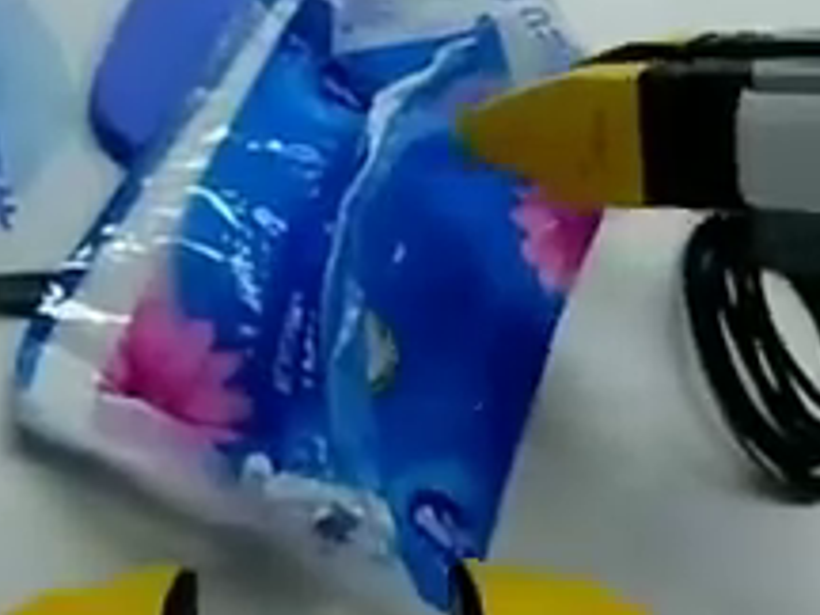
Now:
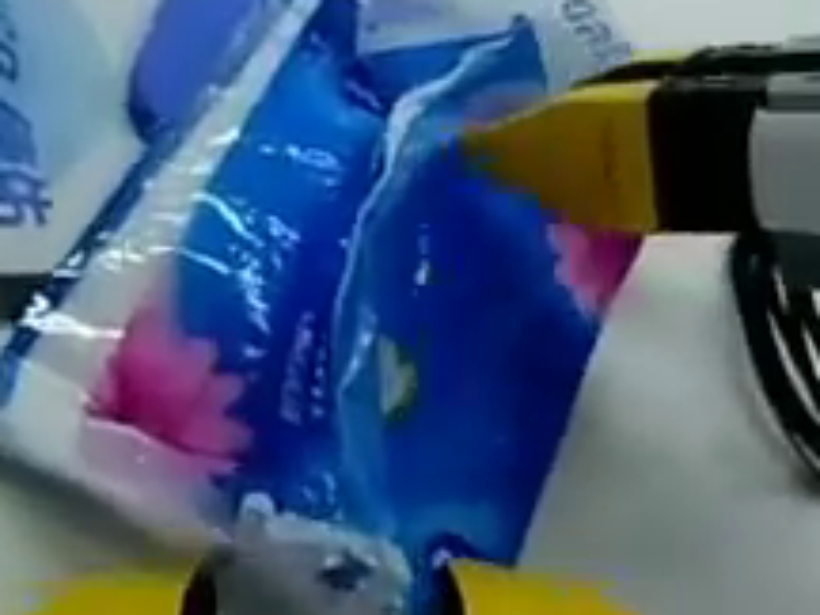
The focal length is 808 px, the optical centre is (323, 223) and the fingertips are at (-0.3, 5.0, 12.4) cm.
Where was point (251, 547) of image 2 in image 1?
[250, 505]
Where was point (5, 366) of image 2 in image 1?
[27, 351]
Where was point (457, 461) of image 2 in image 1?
[437, 425]
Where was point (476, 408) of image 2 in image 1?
[452, 378]
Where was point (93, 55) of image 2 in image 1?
[56, 69]
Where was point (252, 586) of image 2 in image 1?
[250, 539]
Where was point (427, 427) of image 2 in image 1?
[408, 394]
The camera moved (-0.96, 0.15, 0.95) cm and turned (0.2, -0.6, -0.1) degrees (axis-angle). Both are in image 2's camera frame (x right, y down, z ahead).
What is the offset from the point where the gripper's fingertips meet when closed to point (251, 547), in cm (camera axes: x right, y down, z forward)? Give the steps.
In image 1: (250, 505)
Lens distortion: too large to triangulate
Estimated depth ≈ 12.6 cm
Right of the camera ≈ -1.2 cm
Down from the camera ≈ 5.4 cm
From the fingertips = (right, down, depth) − fingertips = (-1.2, 5.4, 12.6) − (-0.3, 5.0, 12.4) = (-0.9, 0.4, 0.2) cm
Between the fingers? yes
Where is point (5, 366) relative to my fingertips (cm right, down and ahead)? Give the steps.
In image 1: (27, 351)
Lens distortion: too large to triangulate
Estimated depth ≈ 13.0 cm
Right of the camera ≈ -5.5 cm
Down from the camera ≈ 2.5 cm
From the fingertips = (right, down, depth) − fingertips = (-5.5, 2.5, 13.0) − (-0.3, 5.0, 12.4) = (-5.2, -2.5, 0.6) cm
Between the fingers? no
